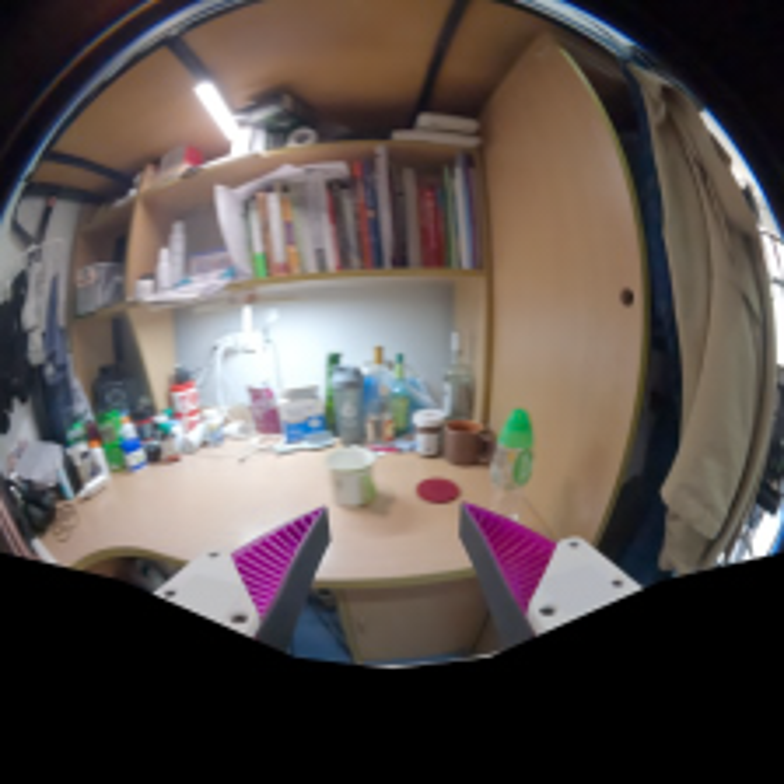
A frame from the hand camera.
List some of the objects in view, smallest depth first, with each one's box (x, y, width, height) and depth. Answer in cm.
white cup: [326, 448, 52, 60]; 54.6 cm
book: [374, 144, 18, 126]; 60.1 cm
book: [266, 182, 24, 94]; 61.2 cm
red round coaster: [416, 480, 42, 24]; 61.4 cm
book: [245, 200, 25, 76]; 62.8 cm
book: [402, 168, 22, 102]; 63.3 cm
book: [340, 182, 24, 88]; 65.3 cm
book: [388, 161, 22, 105]; 66.4 cm
book: [416, 178, 22, 88]; 66.5 cm
brown mug: [444, 420, 50, 46]; 70.7 cm
clear glass bottle: [441, 332, 35, 88]; 81.7 cm
green glass bottle: [392, 354, 18, 80]; 86.6 cm

